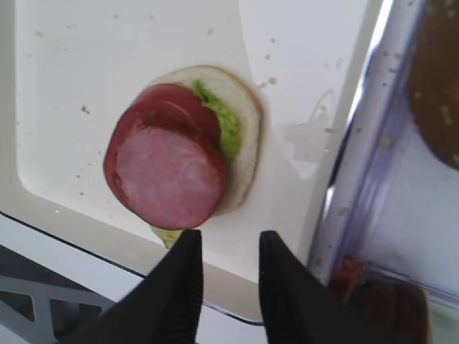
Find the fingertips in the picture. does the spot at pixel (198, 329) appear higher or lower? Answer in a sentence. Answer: In the picture, the spot at pixel (198, 329) appears lower than the fingertips.
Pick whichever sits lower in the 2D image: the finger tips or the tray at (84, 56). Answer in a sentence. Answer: In the 2D image, the finger tips appear lower than the tray at (84, 56).
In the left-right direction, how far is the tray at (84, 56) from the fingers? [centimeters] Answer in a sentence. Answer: The side offset from the fingertips to the tray at (84, 56) works out to 9.6 centimeters left.
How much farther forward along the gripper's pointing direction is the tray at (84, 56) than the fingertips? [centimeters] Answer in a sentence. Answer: For the fingertips to be even with the tray at (84, 56), the arm must advance 14.4 centimeters.
